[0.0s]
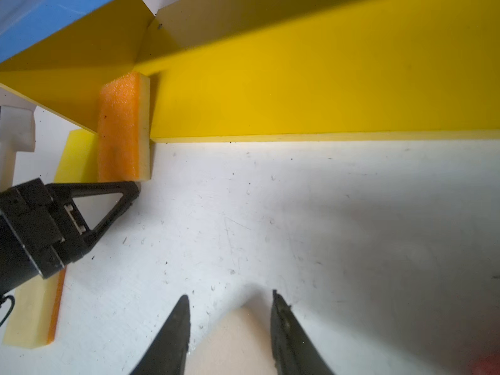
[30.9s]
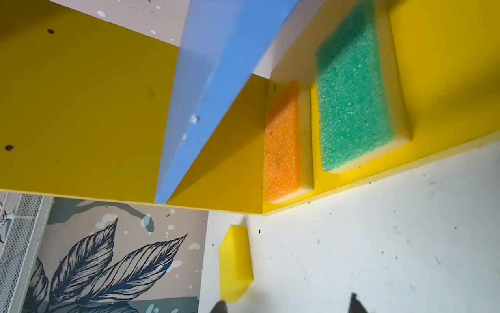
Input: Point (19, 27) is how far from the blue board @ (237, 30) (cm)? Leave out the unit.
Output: 34.1
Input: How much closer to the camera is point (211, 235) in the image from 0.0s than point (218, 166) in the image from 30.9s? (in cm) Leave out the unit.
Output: 16.5
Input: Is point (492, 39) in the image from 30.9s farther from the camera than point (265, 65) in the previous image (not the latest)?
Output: No.
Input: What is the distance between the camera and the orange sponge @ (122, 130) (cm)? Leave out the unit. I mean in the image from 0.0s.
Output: 22.5
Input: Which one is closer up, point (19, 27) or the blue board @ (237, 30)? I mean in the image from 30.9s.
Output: blue board @ (237, 30)
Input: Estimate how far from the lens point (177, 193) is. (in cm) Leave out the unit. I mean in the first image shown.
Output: 21.3
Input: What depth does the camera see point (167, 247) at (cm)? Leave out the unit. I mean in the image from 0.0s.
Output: 20.0
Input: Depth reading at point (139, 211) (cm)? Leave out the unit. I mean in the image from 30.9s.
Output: 70.3
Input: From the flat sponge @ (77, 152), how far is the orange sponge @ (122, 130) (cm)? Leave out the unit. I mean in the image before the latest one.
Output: 9.9
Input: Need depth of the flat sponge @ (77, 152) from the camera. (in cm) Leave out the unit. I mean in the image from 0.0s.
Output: 26.4
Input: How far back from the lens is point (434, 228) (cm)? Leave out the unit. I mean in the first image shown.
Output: 13.4
